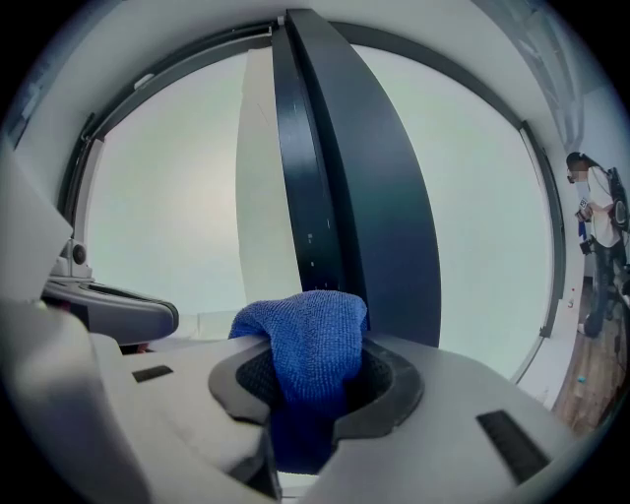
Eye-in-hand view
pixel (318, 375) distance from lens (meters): 0.06
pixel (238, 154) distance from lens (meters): 0.21
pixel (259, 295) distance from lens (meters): 0.21
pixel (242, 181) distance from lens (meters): 0.21
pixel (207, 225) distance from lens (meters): 0.20
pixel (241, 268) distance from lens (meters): 0.21
